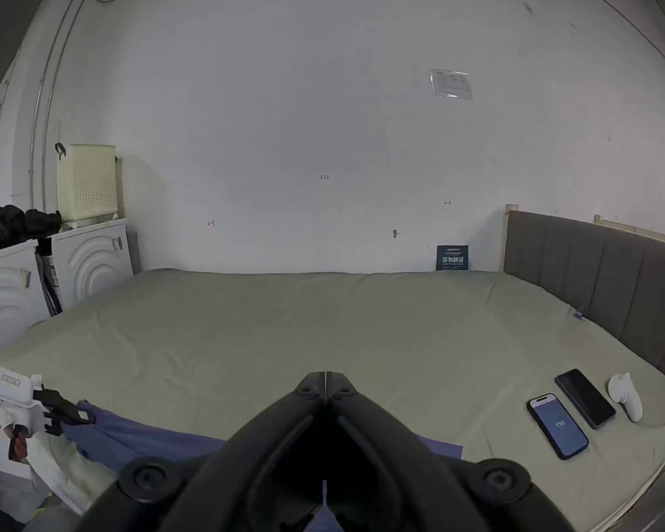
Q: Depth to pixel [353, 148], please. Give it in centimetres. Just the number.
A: 113.1
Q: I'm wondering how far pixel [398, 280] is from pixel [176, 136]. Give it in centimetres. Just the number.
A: 143.0
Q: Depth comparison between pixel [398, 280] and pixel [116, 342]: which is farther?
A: pixel [398, 280]
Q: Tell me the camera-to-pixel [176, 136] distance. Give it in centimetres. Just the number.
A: 116.0
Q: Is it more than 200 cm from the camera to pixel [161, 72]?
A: no
